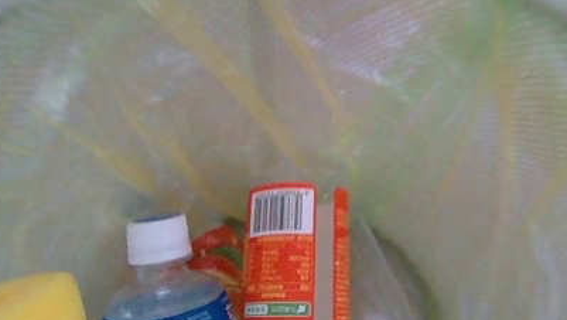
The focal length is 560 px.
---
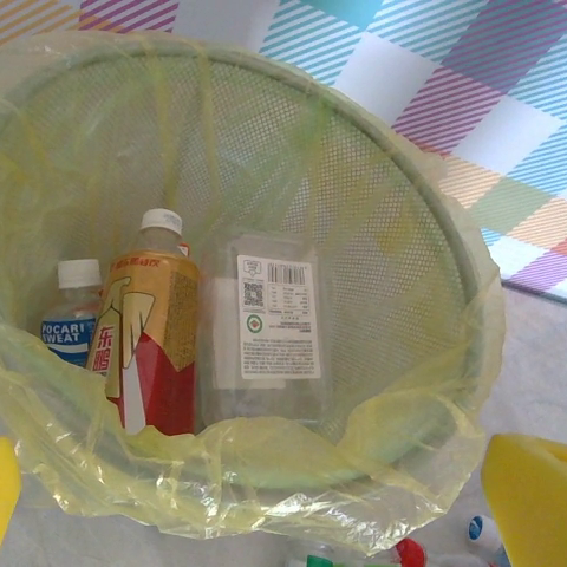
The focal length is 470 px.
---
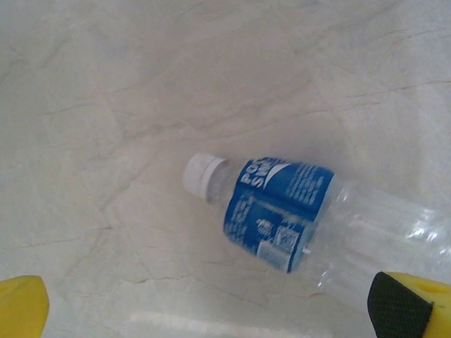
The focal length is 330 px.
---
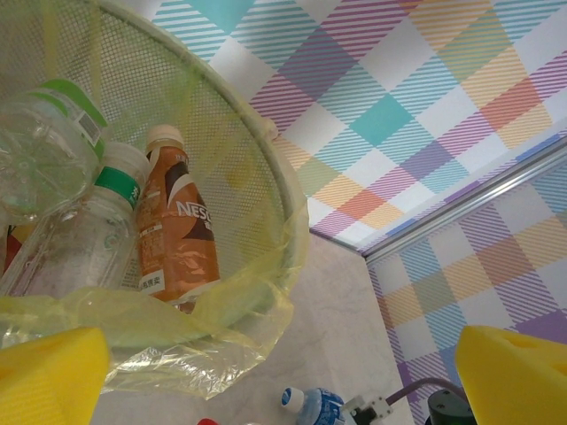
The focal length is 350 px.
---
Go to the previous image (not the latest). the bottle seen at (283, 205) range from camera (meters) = 0.172
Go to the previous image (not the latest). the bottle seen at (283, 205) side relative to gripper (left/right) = right
